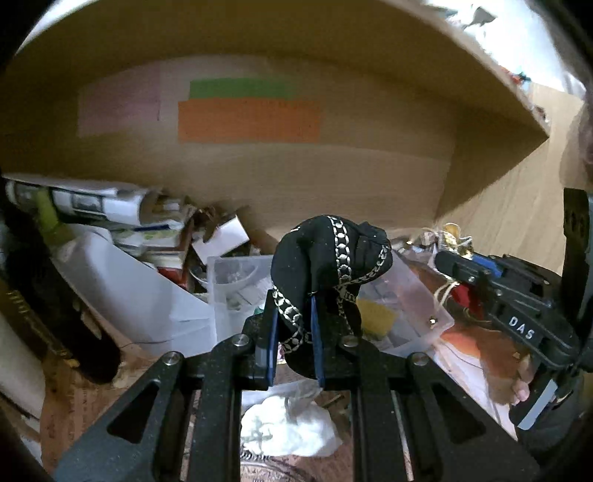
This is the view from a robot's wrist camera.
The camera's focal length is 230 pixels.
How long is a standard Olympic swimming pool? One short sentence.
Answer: A standard Olympic swimming pool is 50 metres long.
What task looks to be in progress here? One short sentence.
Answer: The gripper seems to be picking up or placing a patterned cloth item at a clear plastic bin.
Give the depth of the spot seen at column 130, row 293 relative to the camera. Answer in meters. Round it.
Answer: 0.19 m.
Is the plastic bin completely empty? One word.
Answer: No
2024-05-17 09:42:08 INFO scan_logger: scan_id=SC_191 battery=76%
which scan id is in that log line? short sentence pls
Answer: The scan id in the log line is SC_191.
Compute the depth of point column 445, row 311 in camera coordinates. Answer in meters. Round it.
Answer: 0.22 m.
What's the depth of the black cloth pouch seen at column 326, row 259 in this frame? Answer in meters. Round it.
Answer: 0.10 m.
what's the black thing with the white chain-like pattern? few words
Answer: A bundled piece of black cloth
Looking at this photo, is point column 270, row 169 or point column 271, row 232 farther from where the picture was taken?
Answer: Point column 271, row 232.
